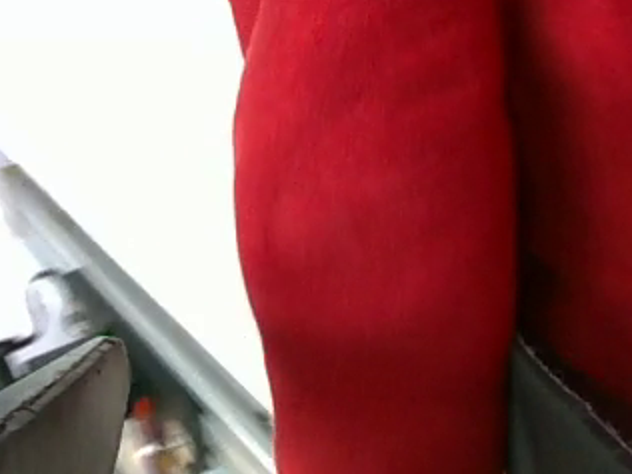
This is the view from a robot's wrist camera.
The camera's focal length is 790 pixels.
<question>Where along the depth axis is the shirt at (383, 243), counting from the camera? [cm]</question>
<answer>It's about 12.9 cm away.</answer>
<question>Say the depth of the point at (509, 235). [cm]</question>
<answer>Close to 13.4 cm.</answer>
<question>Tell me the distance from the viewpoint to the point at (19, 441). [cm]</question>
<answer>About 9.9 cm.</answer>
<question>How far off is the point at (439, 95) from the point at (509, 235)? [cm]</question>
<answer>2.7 cm or so.</answer>
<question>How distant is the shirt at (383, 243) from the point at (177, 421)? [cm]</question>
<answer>Just about 37.4 cm.</answer>
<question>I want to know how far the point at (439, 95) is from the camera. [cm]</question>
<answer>Maybe 12.7 cm.</answer>
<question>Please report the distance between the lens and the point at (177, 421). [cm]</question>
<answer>Close to 47.4 cm.</answer>
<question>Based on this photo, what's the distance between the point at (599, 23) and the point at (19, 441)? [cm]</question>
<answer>~10.1 cm</answer>
